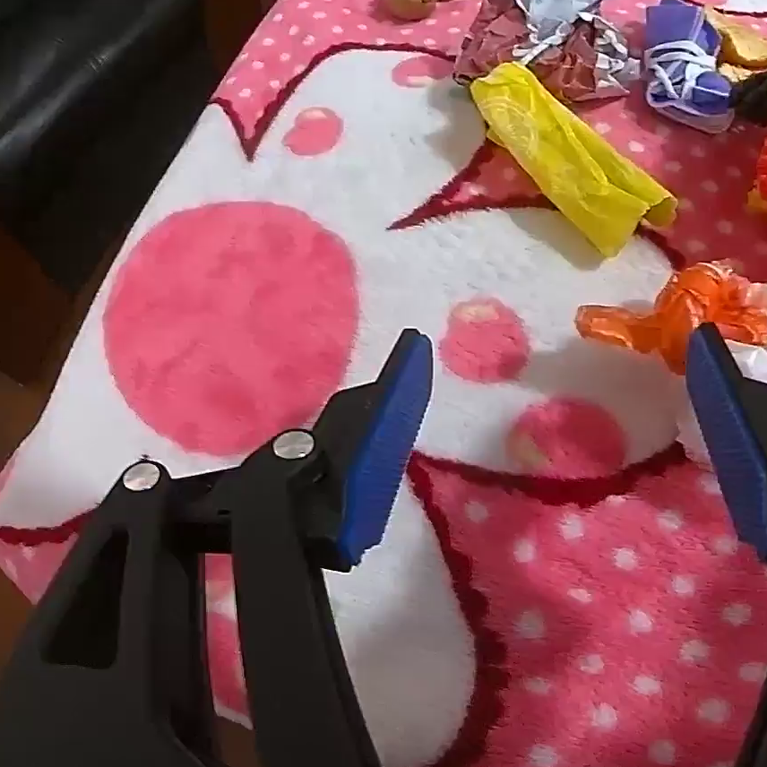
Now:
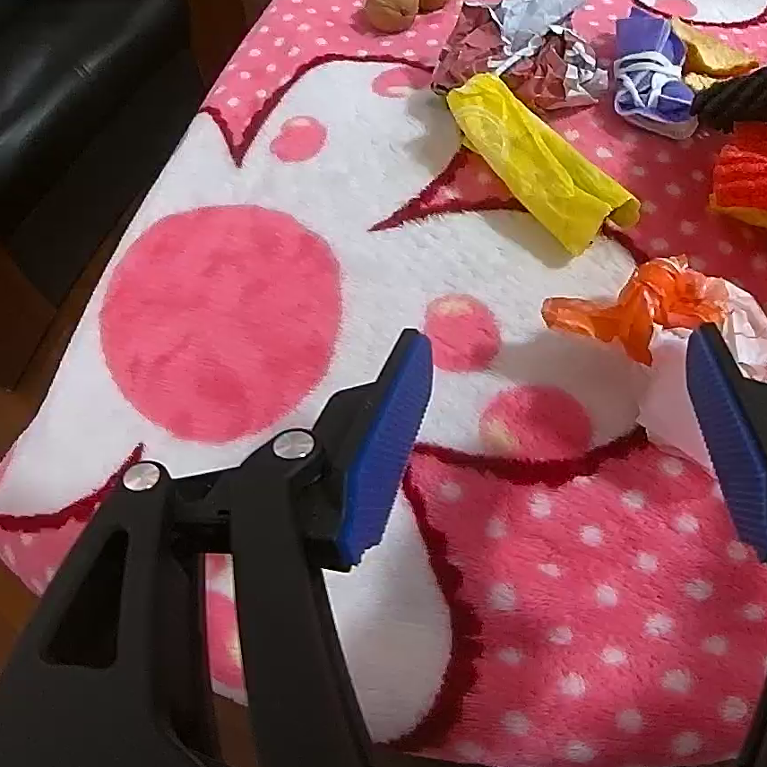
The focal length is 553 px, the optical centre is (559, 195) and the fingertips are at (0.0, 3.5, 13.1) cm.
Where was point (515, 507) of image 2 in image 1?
[545, 529]
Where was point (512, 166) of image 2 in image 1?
[541, 160]
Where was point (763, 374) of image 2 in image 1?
out of view
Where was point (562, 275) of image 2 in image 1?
[594, 278]
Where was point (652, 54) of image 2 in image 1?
[685, 43]
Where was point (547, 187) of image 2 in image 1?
[579, 184]
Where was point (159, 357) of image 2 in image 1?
[165, 363]
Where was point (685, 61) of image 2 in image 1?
[719, 51]
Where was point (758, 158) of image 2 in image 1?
out of view
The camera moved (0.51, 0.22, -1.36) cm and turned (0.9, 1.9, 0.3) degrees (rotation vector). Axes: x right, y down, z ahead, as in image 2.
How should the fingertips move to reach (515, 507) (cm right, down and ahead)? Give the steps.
Match in image 1: (545, 529)
Lens distortion: too large to triangulate
Depth ≈ 14.6 cm
Right of the camera ≈ -1.3 cm
Down from the camera ≈ 9.3 cm
Offset = (right, down, depth) - fingertips = (-1.3, 9.3, 14.6) - (0.0, 3.5, 13.1) = (-1.3, 5.8, 1.5) cm
Between the fingers? no
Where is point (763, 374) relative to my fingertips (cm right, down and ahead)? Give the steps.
Match in image 1: out of view, so can't triangulate
Depth ≈ 15.1 cm
Right of the camera ≈ 6.1 cm
Down from the camera ≈ 5.3 cm
Offset = (right, down, depth) - fingertips = (6.1, 5.3, 15.1) - (0.0, 3.5, 13.1) = (6.1, 1.8, 2.0) cm
Between the fingers? no
